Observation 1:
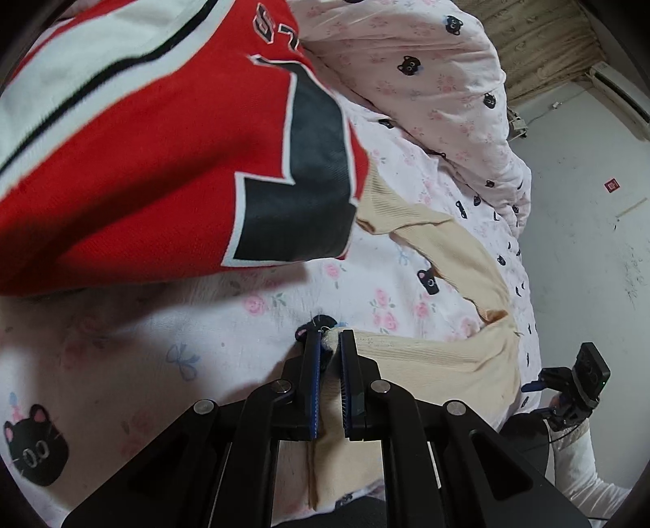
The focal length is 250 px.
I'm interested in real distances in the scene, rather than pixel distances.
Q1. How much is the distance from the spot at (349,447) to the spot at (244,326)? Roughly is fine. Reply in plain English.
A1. approx 8 cm

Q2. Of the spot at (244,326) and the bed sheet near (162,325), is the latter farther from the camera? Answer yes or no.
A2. No

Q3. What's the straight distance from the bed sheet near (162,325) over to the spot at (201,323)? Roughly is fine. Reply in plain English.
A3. It comes to 2 cm.

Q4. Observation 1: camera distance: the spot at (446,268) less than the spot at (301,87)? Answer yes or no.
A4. No

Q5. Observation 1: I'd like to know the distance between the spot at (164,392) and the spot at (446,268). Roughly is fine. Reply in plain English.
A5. My estimate is 25 cm.

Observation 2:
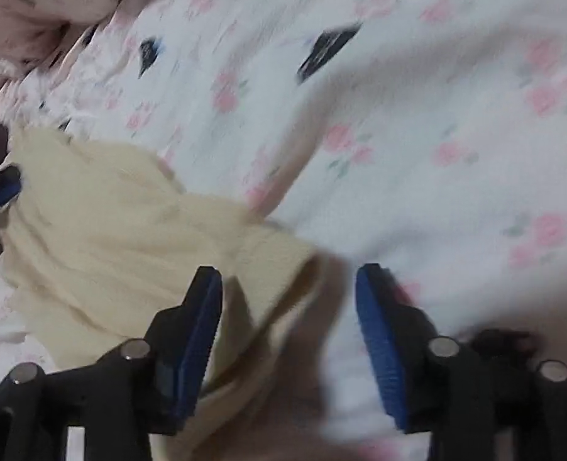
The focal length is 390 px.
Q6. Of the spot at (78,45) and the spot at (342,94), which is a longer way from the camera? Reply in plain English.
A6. The spot at (78,45) is farther.

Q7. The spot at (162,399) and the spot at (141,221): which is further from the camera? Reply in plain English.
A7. The spot at (141,221), it's more distant.

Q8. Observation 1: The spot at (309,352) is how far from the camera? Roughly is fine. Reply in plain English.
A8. About 10 cm from the camera.

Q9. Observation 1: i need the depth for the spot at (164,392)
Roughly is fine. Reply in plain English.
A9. Estimated at 7 cm.

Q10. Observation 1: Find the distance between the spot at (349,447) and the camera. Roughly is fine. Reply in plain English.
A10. The camera is 11 cm from the spot at (349,447).

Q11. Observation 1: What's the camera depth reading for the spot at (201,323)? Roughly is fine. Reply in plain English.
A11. It's about 9 cm away.

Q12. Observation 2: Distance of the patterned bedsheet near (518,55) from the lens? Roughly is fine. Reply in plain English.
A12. The patterned bedsheet near (518,55) sits about 11 cm away.

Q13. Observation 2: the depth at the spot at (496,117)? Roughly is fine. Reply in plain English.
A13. About 11 cm from the camera.

